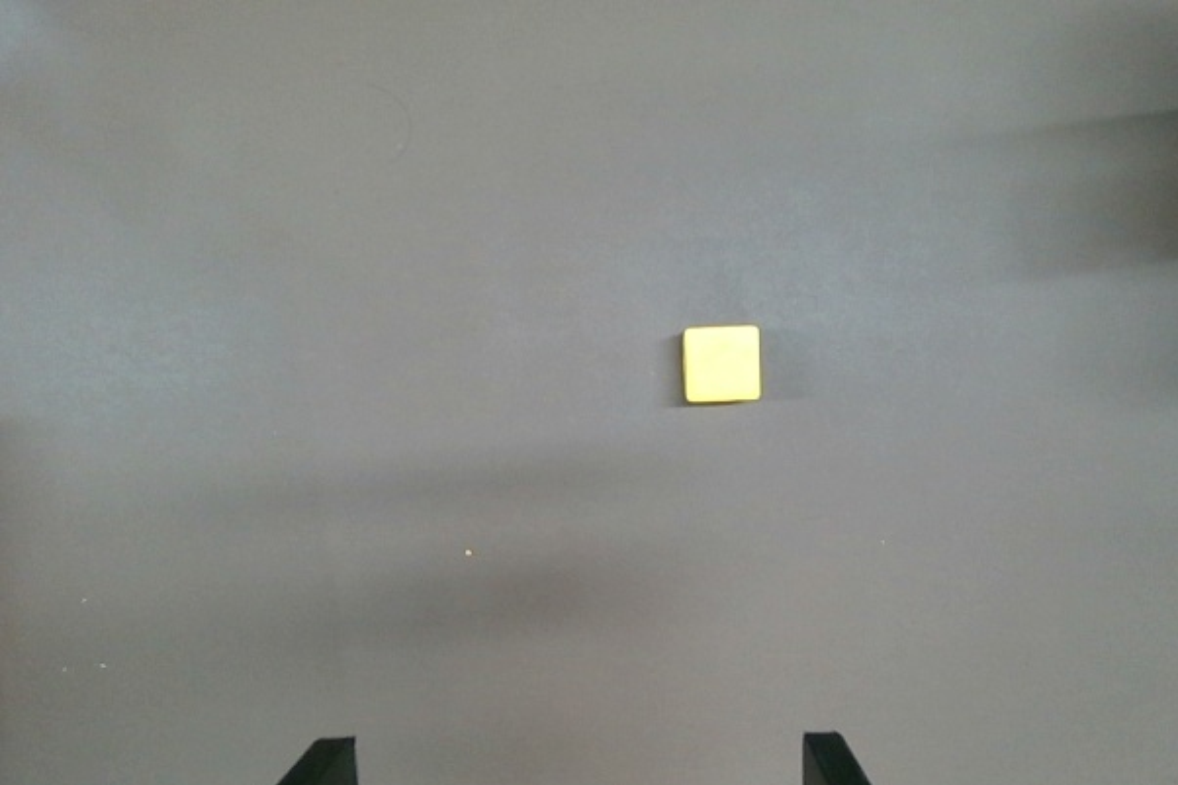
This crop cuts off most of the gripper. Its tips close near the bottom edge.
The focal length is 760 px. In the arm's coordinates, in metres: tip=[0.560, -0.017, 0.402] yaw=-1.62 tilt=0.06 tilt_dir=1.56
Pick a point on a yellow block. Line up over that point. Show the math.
Yellow block: at (719, 353)
Where the gripper would land: (645, 488)
Offset right in the picture ≈ 0.052 m
Offset up in the picture ≈ 0.097 m
Picture right, in the arm's axes = (cos(yaw), sin(yaw)) = (cos(-1.62), sin(-1.62)) = (-0.049, -0.999)
Picture up, in the arm's axes = (-sin(yaw), cos(yaw)) = (0.999, -0.049)
Move = offset right * picture right + offset up * picture up = 0.052 * (-0.049, -0.999) + 0.097 * (0.999, -0.049) = (0.094, -0.057) m
Goal = tip + move = (0.560, -0.017) + (0.094, -0.057) = (0.654, -0.074) m
Length of the move = sqrt(0.094^2 + (-0.057)^2) = 0.110 m
Lined up before moving (within 0.02 m)? 0.110 >= 0.02, so no
